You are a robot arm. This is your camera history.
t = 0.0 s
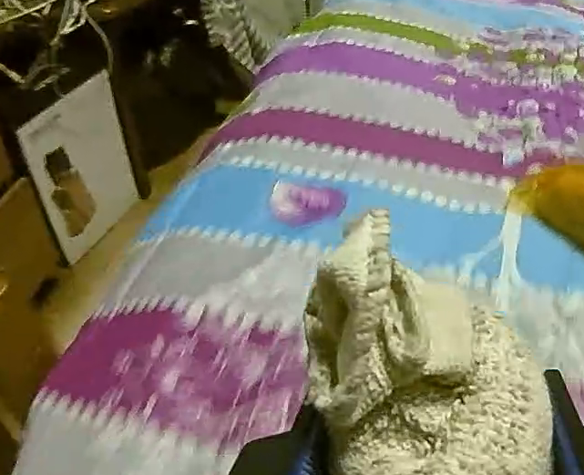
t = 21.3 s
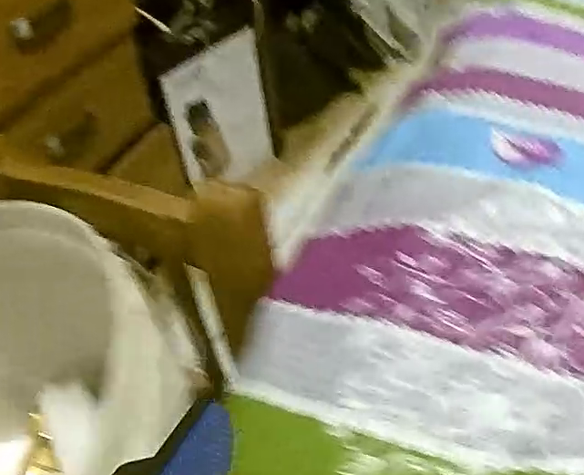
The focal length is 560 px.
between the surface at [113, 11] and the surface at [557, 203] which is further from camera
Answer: the surface at [113, 11]
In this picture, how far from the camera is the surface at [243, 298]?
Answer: approximately 11.2 in
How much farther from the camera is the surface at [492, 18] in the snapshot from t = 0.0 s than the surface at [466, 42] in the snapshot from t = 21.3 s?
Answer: 4.7 in
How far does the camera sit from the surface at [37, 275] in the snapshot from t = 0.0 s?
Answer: approximately 37.2 in
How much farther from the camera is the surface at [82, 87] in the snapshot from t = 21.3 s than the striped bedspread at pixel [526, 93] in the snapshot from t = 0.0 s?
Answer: 13.7 in
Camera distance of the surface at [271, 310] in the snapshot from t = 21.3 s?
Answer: approximately 10.3 in
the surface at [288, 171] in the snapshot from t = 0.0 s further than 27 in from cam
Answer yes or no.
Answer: no
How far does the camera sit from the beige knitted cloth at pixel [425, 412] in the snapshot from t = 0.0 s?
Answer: approximately 3.4 in
